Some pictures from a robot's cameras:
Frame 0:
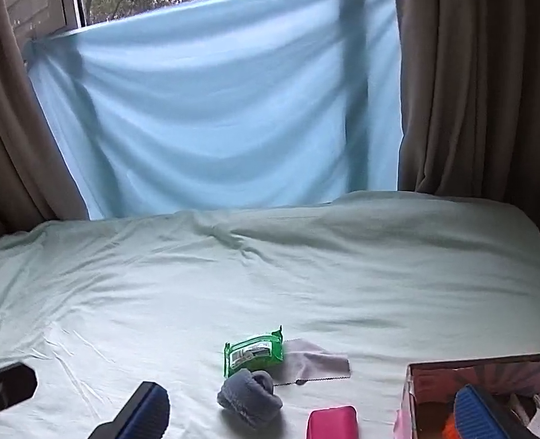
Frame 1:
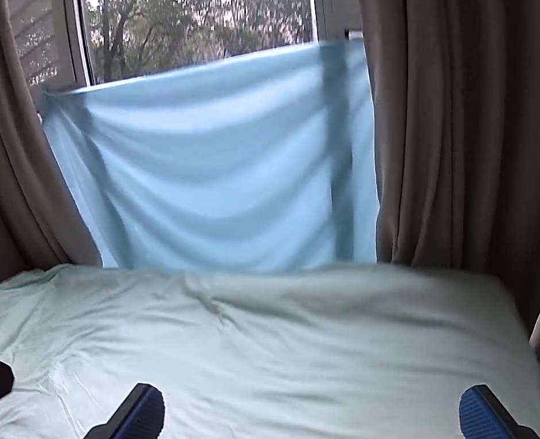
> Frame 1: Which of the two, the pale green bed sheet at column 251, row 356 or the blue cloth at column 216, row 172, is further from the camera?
blue cloth
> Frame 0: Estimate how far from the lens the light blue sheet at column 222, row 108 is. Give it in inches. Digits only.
40.4
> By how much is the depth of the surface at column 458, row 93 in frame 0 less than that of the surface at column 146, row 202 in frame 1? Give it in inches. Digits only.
21.4
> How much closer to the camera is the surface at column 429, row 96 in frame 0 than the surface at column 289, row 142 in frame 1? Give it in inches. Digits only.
12.6
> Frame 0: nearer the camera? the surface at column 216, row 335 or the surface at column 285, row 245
surface at column 216, row 335
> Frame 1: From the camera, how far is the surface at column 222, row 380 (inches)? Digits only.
26.2
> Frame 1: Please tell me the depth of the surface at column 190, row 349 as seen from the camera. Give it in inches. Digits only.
29.9
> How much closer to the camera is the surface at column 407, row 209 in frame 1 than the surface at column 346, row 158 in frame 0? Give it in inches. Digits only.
10.5
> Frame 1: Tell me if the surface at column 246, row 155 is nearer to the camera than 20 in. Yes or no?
no
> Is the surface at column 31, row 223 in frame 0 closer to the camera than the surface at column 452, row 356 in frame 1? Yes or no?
no
